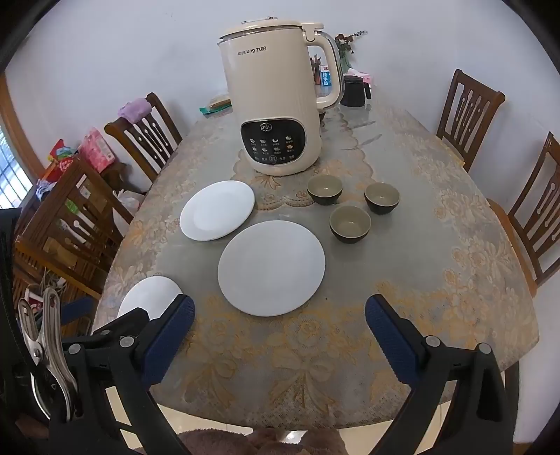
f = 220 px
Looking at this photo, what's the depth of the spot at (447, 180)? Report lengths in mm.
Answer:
Roughly 350 millimeters.
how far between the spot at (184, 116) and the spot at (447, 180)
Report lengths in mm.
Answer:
approx 1468 millimeters
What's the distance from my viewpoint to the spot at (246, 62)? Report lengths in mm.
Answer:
Approximately 245 millimeters.
